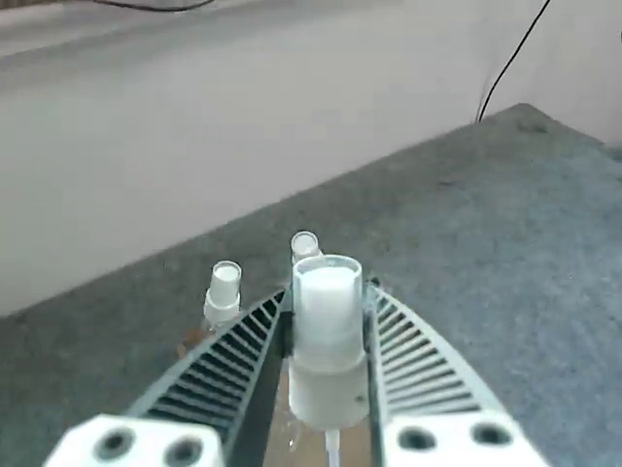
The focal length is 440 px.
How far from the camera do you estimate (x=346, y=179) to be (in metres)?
0.592

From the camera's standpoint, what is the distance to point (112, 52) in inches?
14.48

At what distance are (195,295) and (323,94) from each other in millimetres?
265

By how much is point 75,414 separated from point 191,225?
219mm

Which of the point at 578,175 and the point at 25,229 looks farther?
the point at 578,175

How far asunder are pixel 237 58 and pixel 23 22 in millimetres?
184

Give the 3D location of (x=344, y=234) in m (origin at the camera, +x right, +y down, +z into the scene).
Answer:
(0.038, 0.002, 0.508)

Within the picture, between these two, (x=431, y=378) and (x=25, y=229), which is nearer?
(x=431, y=378)

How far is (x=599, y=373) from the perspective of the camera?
1.195 ft

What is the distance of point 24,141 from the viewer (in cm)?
36.8

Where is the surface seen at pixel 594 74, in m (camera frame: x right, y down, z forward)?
(0.510, -0.286, 0.791)

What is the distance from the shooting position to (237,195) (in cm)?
51.4

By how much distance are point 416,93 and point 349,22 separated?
0.503 feet

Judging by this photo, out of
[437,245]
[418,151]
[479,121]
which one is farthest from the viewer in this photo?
[479,121]

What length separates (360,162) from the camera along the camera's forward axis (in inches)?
23.48

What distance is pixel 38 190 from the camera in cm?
39.4

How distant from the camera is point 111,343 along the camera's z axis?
0.408 m

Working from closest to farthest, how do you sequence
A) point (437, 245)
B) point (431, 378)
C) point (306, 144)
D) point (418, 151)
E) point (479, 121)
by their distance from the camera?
point (431, 378) < point (437, 245) < point (306, 144) < point (418, 151) < point (479, 121)

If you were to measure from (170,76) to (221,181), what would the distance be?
0.413 ft

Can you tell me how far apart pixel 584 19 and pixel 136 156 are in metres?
0.706

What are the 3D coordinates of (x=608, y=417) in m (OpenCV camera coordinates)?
(0.229, 0.142, 0.337)

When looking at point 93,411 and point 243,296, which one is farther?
point 243,296

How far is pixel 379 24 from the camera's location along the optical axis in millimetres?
498
